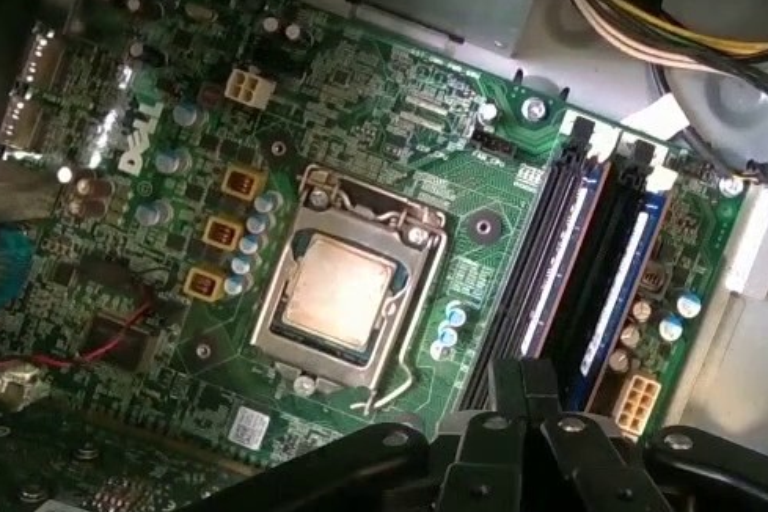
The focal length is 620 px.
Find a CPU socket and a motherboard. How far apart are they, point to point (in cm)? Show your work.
CPU socket: pixel (360, 259), depth ≈ 20.8 cm
Motherboard: pixel (314, 217), depth ≈ 20.8 cm
Difference across the image ≈ 2.1 cm
Depth difference = 20.8 − 20.8 = 0.0 cm
Distance = √(difference across the image² + depth difference²) = √(2.1² + 0.0²) = 2.1 cm
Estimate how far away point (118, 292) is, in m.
0.214
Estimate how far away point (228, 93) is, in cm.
20.0
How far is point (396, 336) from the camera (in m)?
0.210
